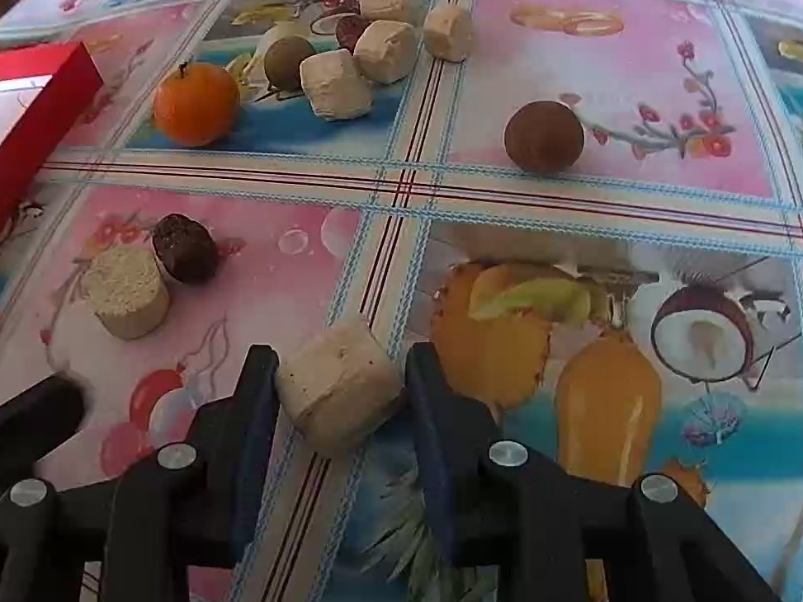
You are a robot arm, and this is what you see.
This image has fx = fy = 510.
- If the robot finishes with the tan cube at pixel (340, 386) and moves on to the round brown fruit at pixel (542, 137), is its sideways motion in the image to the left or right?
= right
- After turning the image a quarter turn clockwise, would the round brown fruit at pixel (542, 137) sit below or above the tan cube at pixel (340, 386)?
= below
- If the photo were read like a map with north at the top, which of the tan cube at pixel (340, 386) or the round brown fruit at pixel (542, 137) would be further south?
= the tan cube
